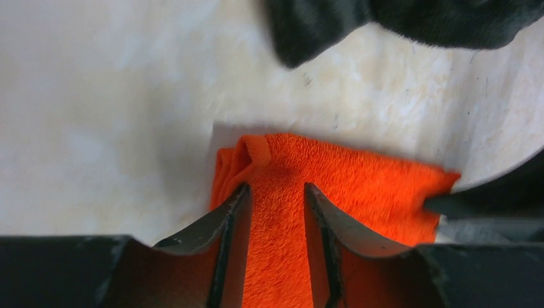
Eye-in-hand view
In this picture, the orange-red towel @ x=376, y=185 is left of the gripper or right?
=> Confirmed: right.
How far is the orange-red towel beyond where the jaws currently end, along the gripper axis? Give it in inches.
=> I'd say 1.4 in.
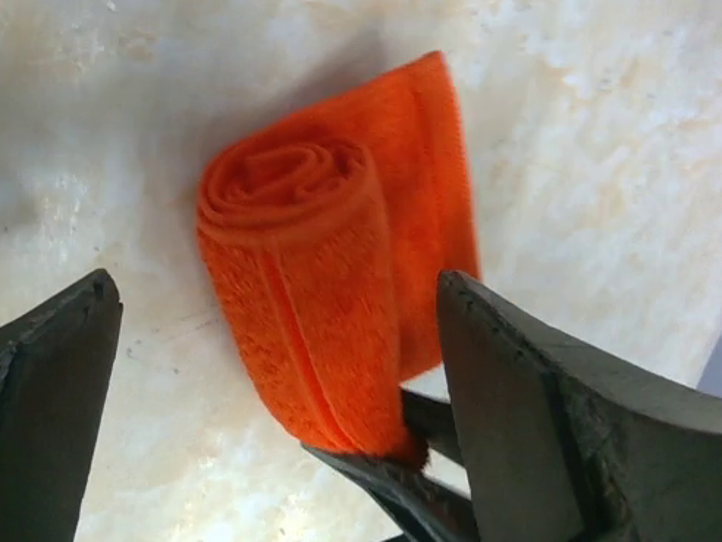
In this picture, the orange-red towel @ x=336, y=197 is left of the gripper or right?
=> Confirmed: right.
How far is the orange-red towel beyond where the jaws currently end, along the gripper axis? Give it in inches.
=> I'd say 1.1 in.
